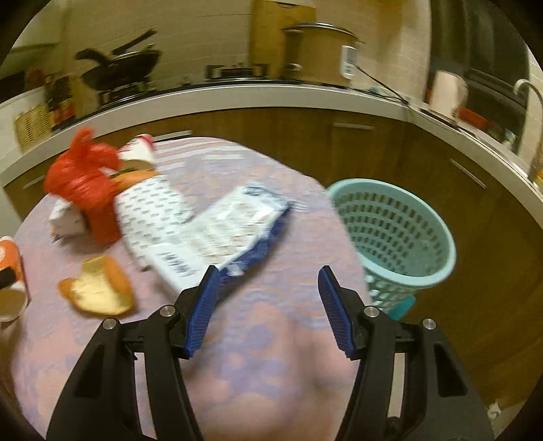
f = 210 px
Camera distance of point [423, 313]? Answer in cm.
57.9cm

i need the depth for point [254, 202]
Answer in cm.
19.2cm

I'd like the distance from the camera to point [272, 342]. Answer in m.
0.133m

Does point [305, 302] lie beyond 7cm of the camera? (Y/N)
Y

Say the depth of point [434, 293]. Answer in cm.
53.2cm

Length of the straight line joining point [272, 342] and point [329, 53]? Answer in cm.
73.8cm

